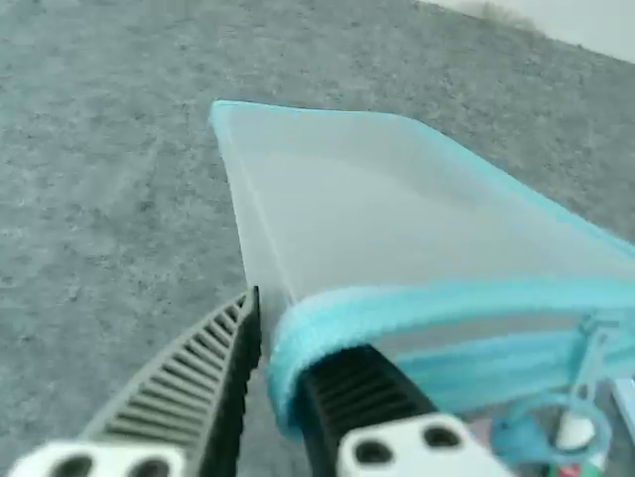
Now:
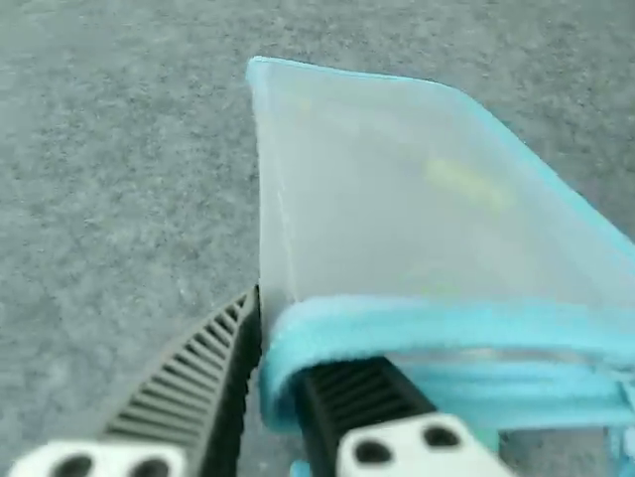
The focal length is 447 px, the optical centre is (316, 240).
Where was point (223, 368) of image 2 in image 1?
on the gripper
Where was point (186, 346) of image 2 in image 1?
on the gripper
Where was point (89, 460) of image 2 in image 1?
on the gripper
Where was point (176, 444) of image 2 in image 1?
on the gripper
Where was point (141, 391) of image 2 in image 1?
on the gripper
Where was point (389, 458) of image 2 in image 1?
on the gripper
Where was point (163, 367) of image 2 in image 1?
on the gripper
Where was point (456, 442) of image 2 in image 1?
on the gripper
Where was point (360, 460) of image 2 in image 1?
on the gripper
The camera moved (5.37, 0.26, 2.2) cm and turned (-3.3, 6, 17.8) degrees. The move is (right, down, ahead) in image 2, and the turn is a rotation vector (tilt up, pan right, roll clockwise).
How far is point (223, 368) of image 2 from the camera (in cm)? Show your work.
In image 1: it moves with the camera, so can't triangulate
Depth ≈ 9.6 cm
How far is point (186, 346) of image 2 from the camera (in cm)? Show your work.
In image 1: it moves with the camera, so can't triangulate
Depth ≈ 10.3 cm
